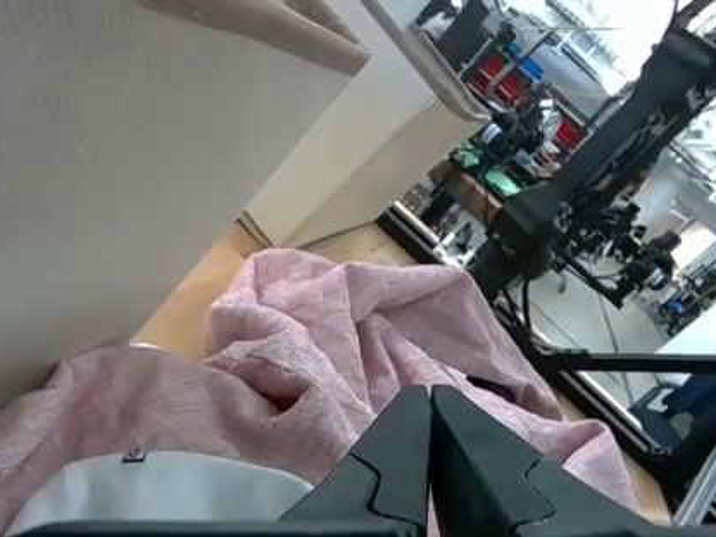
> How far am I from the pink shirt at column 345, row 328, measured at the fingertips in millimetres? No need to be exact.
208 millimetres, roughly.
